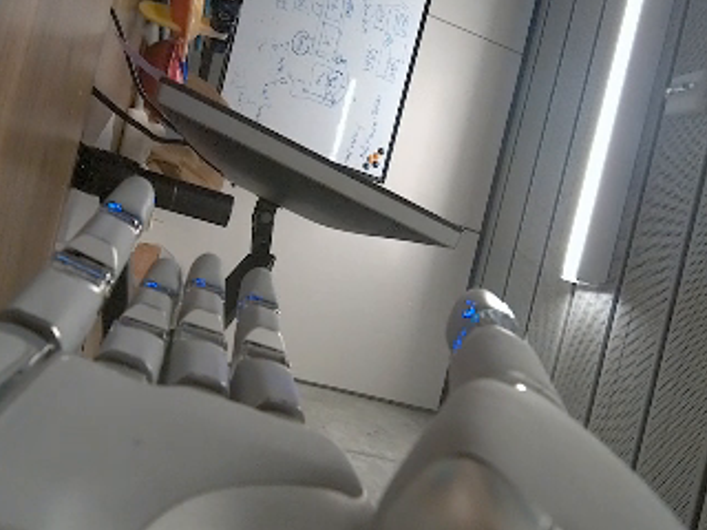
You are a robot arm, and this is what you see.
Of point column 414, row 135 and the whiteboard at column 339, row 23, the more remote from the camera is point column 414, row 135.
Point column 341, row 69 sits 2.06 m from the camera.
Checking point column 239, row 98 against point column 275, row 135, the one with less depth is point column 275, row 135.
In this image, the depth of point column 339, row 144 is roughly 2.07 m.
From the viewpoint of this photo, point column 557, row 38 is 2.37 m away.
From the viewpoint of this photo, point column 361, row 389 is 2.37 m away.
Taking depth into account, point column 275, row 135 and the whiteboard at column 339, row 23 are 1.74 m apart.
